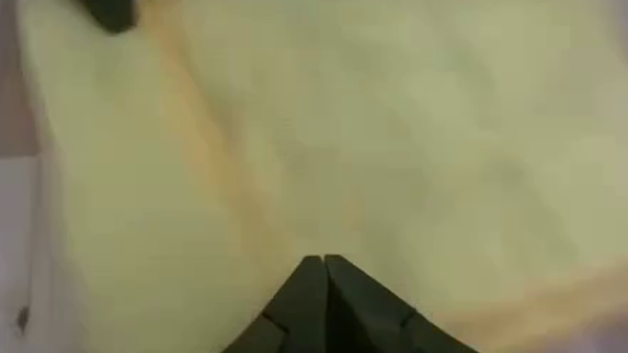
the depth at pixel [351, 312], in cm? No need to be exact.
Approximately 8 cm
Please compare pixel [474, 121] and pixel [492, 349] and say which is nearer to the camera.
Pixel [492, 349]
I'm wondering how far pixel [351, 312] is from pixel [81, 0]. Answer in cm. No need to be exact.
Approximately 15 cm
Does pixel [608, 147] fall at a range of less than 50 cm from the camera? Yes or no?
Yes
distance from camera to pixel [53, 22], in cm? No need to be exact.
Approximately 15 cm
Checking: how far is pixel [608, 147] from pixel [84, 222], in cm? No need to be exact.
Approximately 19 cm
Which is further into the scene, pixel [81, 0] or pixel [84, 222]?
Pixel [81, 0]
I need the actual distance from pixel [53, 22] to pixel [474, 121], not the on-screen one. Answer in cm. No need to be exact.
Approximately 16 cm
